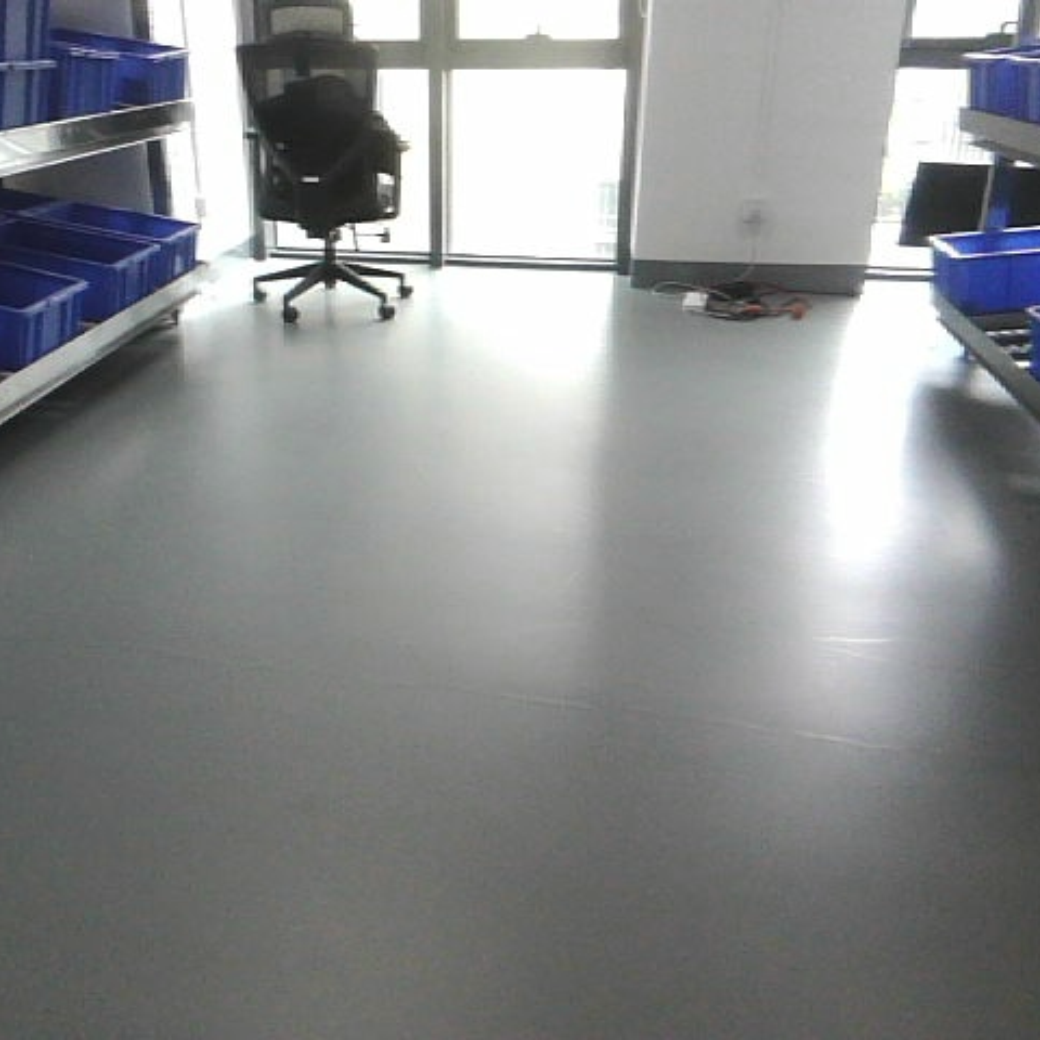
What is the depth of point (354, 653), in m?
1.863
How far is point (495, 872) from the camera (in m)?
1.371
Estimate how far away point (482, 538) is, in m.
2.303
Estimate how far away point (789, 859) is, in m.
1.380
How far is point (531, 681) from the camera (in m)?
1.775
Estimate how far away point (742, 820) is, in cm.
145.2
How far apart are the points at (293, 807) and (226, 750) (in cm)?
17.4
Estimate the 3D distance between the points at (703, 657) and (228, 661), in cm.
80.4
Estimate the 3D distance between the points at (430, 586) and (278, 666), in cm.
35.8
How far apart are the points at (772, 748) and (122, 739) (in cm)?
96.9
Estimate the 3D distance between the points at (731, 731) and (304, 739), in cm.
63.9
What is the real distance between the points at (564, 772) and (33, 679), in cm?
90.9
